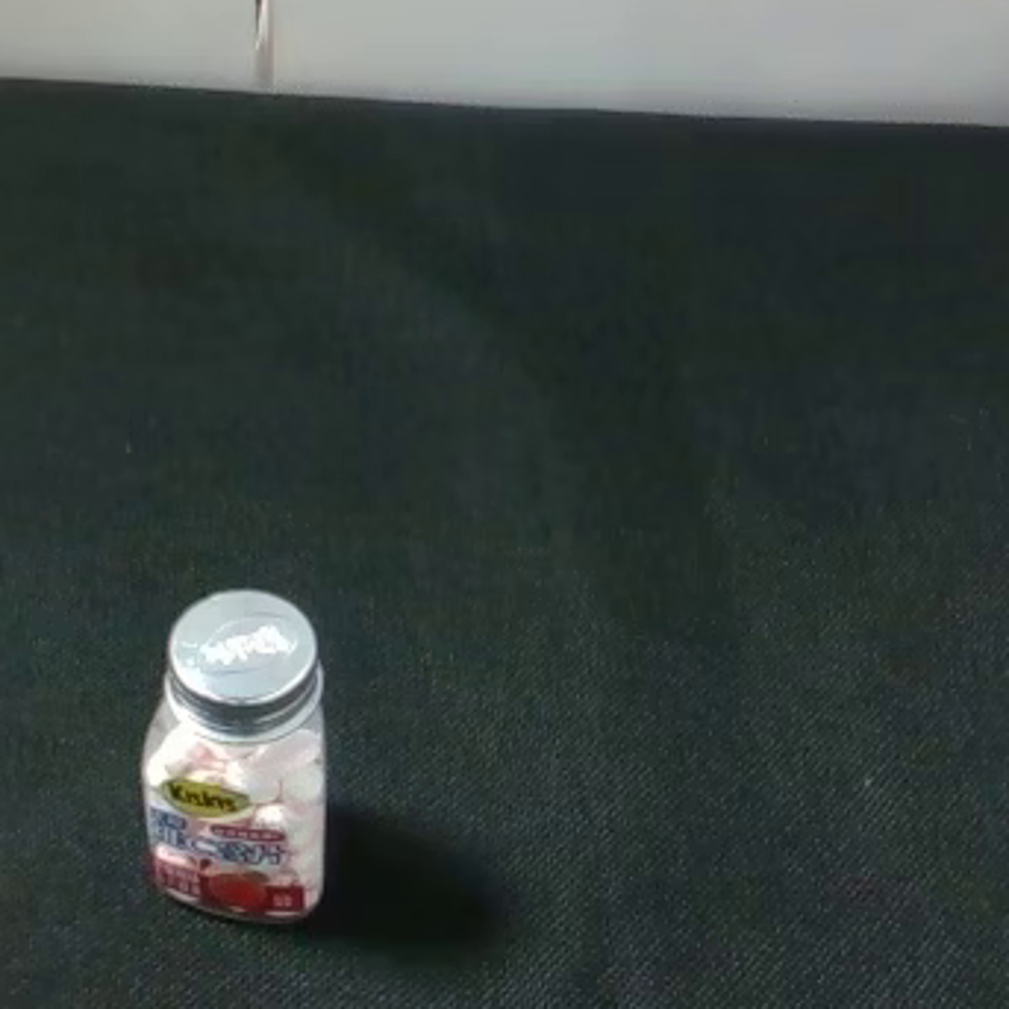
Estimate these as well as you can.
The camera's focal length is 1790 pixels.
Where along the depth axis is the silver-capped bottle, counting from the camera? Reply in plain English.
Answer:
37.7 cm from the camera.
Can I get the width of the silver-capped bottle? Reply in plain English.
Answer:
My estimate is 3.9 cm.
